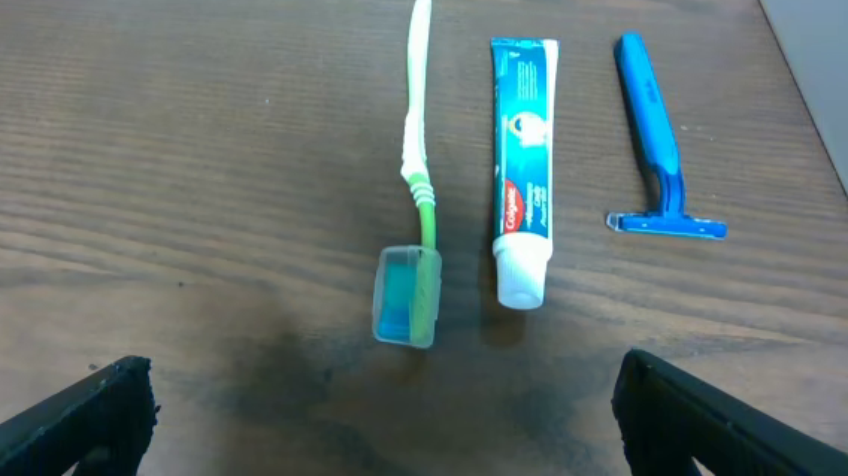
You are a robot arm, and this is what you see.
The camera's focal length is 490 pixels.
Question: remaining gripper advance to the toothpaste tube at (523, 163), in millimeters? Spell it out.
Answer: one hundred fourteen millimetres

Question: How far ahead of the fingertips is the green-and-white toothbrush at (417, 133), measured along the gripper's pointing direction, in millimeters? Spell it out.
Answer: one hundred forty-five millimetres

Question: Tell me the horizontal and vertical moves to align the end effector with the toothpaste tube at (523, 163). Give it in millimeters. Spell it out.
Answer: right by sixty-one millimetres and up by two millimetres

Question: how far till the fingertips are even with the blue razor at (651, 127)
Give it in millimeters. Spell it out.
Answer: one hundred thirty-two millimetres

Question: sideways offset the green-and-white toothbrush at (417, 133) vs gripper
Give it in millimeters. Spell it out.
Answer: right by twenty-one millimetres

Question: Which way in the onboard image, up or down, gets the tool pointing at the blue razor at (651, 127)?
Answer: up

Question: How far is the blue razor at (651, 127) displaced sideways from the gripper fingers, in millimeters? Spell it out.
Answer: right by one hundred twenty-one millimetres

